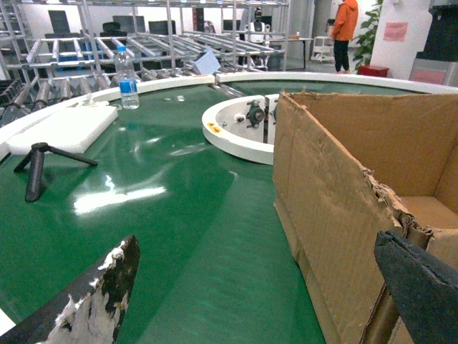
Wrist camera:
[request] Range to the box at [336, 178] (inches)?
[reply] 9.6in.
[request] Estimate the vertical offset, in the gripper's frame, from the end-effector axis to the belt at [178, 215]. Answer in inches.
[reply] 9.4in down.
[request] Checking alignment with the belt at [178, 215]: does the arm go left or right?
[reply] Left.
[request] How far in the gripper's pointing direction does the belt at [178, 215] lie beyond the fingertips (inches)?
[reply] 12.7in.
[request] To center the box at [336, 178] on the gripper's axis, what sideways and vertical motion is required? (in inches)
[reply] 3.1in to the right, 2.1in down.
